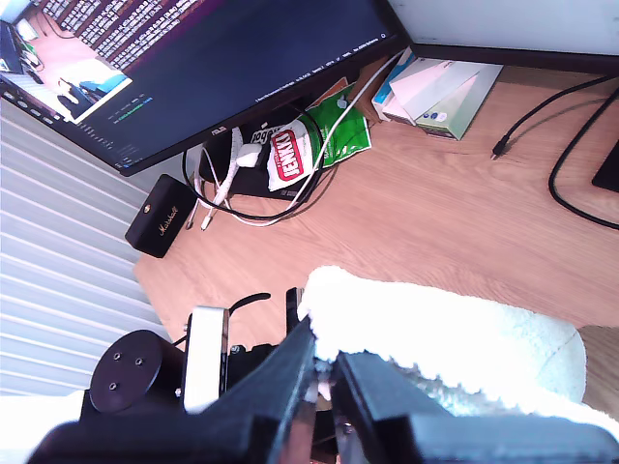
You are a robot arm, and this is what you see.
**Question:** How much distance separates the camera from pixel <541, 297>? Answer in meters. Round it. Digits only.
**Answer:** 0.38

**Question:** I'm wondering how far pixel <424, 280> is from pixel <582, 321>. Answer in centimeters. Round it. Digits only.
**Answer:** 15

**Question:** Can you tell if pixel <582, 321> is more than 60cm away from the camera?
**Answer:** No

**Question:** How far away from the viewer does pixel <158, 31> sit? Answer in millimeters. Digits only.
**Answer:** 516

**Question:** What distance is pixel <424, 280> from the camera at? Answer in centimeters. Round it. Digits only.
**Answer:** 46

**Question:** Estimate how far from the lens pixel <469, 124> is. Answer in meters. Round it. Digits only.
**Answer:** 0.51

